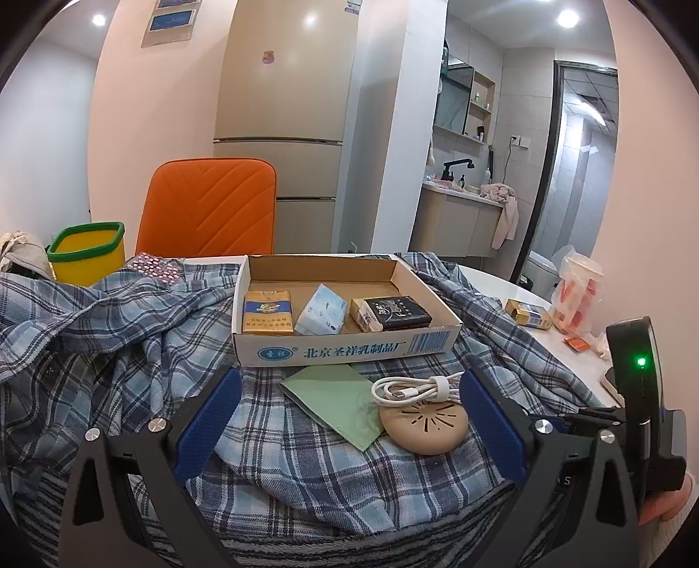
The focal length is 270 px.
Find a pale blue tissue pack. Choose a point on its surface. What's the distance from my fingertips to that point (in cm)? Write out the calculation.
Where the fingertips would meet: at (347, 361), depth: about 13.1 cm
Pale blue tissue pack: at (321, 316), depth: about 27.9 cm
Forward = object depth - fingertip depth = 27.9 - 13.1 = 14.8 cm
Right of the fingertips: about -2.7 cm
Down from the fingertips: about -0.9 cm
Total distance = sqrt(forward^2 + right^2 + down^2) = sqrt(14.8^2 + (-2.7)^2 + (-0.9)^2) = 15.1 cm
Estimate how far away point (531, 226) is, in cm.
163.1
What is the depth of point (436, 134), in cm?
161.9
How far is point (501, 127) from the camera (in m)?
1.655
